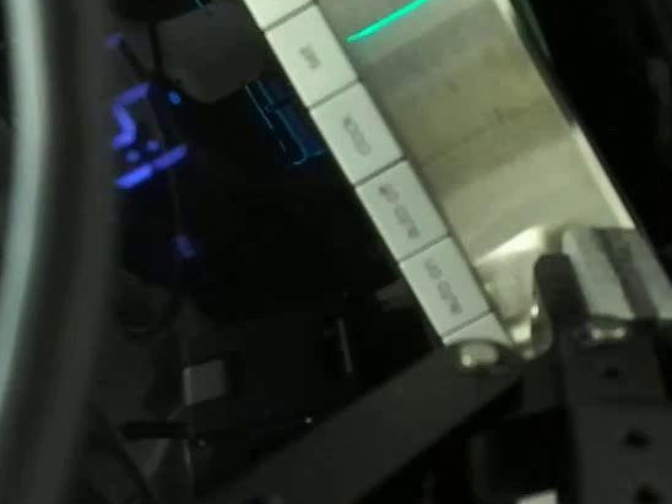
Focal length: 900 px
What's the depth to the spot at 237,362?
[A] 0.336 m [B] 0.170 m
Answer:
B
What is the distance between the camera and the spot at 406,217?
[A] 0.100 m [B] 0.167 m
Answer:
B
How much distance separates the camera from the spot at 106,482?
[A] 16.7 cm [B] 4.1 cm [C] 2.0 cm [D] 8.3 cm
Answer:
A
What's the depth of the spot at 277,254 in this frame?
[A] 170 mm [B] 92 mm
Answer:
A
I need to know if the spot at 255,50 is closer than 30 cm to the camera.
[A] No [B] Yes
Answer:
B
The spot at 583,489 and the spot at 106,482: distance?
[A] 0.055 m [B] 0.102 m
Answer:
B
